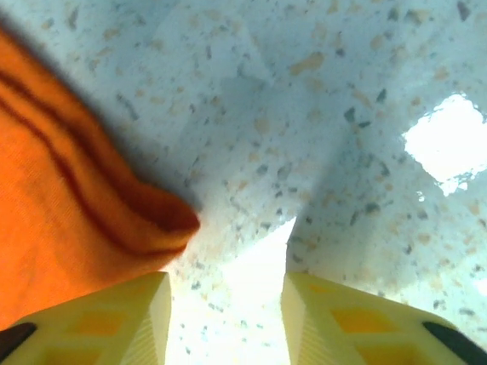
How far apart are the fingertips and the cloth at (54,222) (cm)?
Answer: 5.3 cm
